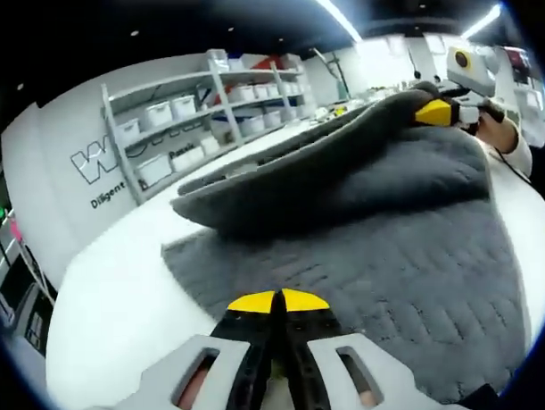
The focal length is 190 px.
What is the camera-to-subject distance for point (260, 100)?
2.748 metres

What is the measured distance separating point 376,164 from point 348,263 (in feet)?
0.302

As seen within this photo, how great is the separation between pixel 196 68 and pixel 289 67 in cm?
287.7

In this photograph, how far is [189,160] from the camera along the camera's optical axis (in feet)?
7.367

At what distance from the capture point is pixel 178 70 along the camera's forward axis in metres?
2.180

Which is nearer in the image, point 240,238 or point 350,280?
point 350,280

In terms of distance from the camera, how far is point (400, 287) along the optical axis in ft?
0.292

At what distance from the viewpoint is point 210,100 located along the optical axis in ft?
8.858

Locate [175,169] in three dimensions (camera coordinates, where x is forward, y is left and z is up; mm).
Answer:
(2121, 1212, 446)

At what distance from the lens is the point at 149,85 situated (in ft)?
4.748

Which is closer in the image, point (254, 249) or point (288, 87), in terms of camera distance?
point (254, 249)

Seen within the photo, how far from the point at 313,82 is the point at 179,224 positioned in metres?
6.103

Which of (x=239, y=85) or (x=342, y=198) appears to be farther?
(x=239, y=85)

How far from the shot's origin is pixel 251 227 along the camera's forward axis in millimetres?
182

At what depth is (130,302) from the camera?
0.541ft

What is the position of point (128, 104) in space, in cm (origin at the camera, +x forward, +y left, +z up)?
(155.7, 173.7, 121.0)

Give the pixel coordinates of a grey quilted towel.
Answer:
(404, 252)

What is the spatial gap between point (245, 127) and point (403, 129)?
3152mm

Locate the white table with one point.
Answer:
[111, 288]
